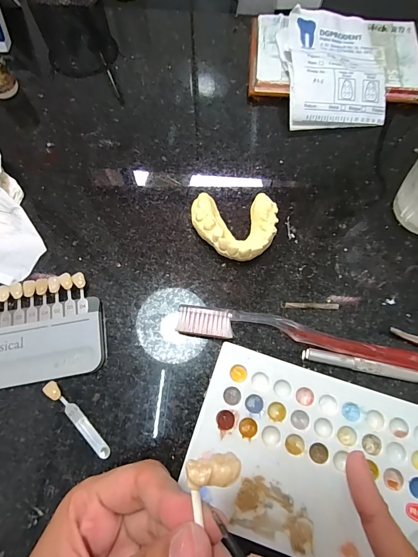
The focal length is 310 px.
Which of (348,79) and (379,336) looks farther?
(348,79)

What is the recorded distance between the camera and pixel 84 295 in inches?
8.38

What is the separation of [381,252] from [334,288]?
4.7 centimetres

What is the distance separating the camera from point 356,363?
0.195m

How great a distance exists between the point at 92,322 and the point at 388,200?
237mm

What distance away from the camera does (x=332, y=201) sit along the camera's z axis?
24.3 centimetres

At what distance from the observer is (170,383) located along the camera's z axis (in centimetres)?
19.8

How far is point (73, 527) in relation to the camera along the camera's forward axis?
13.3 cm

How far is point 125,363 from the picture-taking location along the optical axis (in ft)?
0.664

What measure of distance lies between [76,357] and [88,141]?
0.178 m

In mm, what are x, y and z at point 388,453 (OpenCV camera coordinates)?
(101, 99, 176)

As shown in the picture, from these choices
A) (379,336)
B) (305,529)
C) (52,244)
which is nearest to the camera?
(305,529)

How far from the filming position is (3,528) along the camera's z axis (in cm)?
17.3

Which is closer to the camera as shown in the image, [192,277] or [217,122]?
[192,277]

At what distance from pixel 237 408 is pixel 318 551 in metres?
0.078

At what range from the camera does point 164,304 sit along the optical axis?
0.215 metres

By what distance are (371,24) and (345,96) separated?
9.8cm

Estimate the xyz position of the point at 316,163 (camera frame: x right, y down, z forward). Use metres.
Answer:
(0.087, -0.094, 0.254)

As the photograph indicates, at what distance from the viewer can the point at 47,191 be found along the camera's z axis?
0.246 metres

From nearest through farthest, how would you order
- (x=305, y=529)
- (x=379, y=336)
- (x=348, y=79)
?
(x=305, y=529) < (x=379, y=336) < (x=348, y=79)

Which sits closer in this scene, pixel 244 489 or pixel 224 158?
pixel 244 489

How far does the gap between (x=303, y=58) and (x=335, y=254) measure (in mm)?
163

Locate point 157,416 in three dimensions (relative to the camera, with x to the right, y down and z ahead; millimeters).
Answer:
(-32, 85, 192)
